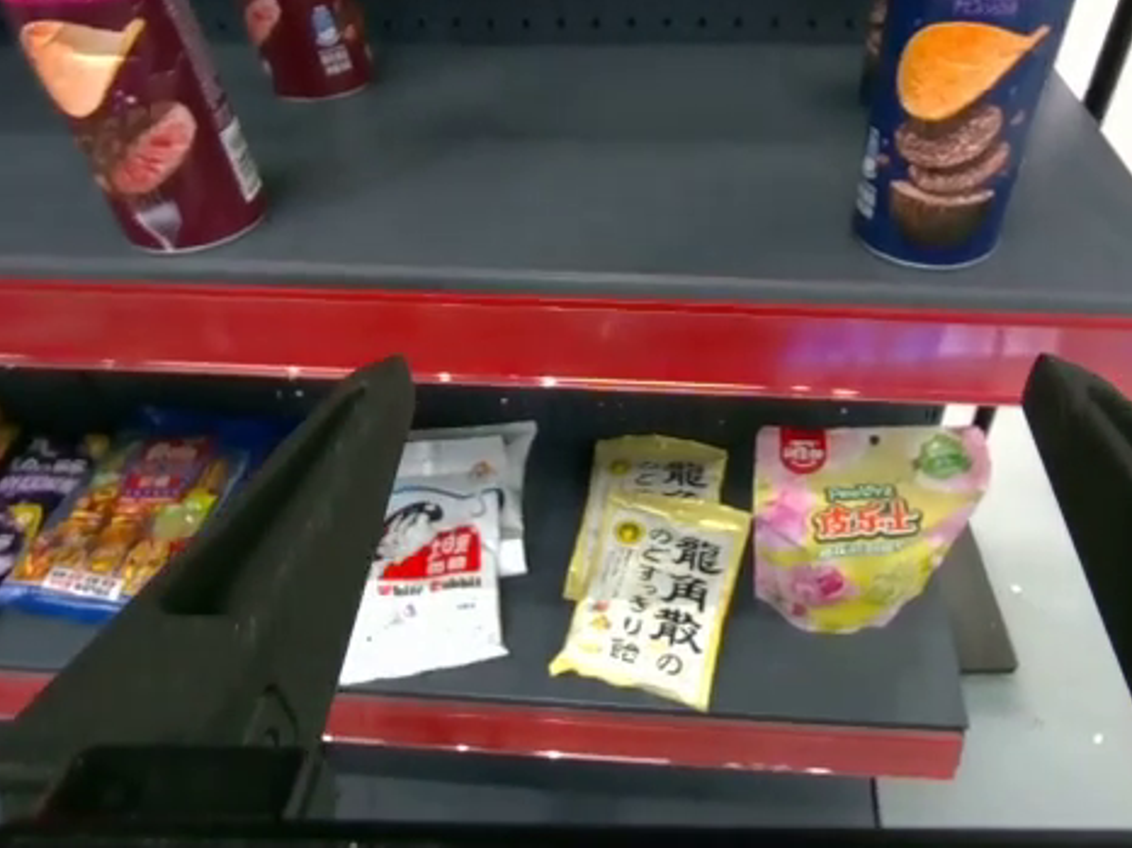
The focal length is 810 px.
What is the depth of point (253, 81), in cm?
53.6
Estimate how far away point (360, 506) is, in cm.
10.4
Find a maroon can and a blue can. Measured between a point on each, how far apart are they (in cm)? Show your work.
Maroon can: pixel (134, 95), depth ~ 32.2 cm
Blue can: pixel (963, 108), depth ~ 30.4 cm
Gap across the image ~ 32.6 cm
Depth gap = 32.2 - 30.4 = 1.8 cm
Distance = sqrt(gap across the image**2 + depth gap**2) = sqrt(32.6**2 + 1.8**2) = 32.6 cm
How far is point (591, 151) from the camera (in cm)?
44.3
